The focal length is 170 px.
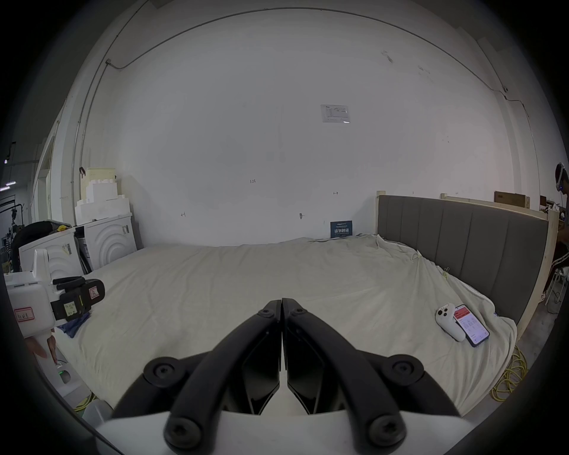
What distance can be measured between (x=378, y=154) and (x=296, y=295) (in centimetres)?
121.7

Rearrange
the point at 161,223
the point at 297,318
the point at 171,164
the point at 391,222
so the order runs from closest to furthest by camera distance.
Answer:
the point at 297,318
the point at 391,222
the point at 171,164
the point at 161,223

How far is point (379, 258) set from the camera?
0.718 metres

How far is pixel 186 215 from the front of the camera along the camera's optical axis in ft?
4.092

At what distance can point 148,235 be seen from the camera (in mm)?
1294

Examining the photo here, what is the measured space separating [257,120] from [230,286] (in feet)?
3.757

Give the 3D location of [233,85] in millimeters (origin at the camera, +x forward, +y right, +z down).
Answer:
(1016, -418, -1174)

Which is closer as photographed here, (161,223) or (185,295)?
(185,295)

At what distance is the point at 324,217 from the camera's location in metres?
1.230

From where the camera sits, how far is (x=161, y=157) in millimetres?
1148

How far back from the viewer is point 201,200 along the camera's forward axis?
1.222 m

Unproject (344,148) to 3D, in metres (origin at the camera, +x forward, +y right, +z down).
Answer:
(1.124, 0.447, -0.598)

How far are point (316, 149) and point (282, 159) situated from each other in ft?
0.860

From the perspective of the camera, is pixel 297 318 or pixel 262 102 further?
pixel 262 102

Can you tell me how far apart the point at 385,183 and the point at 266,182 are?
3.072 ft

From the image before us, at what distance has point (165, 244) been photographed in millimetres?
1251

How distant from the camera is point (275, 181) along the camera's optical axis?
3.891 ft

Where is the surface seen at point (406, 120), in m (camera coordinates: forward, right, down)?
(1.033, 1.080, -0.958)

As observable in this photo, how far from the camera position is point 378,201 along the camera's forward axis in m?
1.092

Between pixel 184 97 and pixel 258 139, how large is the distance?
0.874 m

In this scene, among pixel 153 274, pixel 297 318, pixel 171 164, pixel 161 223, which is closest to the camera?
pixel 297 318

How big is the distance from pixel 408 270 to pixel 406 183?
3.200 ft

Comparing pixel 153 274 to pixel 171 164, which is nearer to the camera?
pixel 153 274
